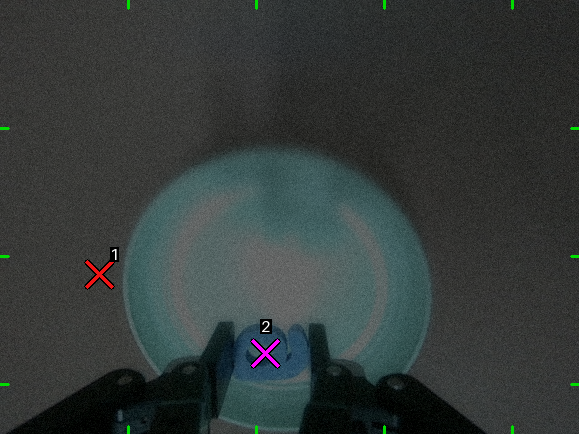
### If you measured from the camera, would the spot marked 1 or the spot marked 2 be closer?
The spot marked 2.

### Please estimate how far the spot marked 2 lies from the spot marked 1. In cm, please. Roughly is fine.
Roughly 17 cm.

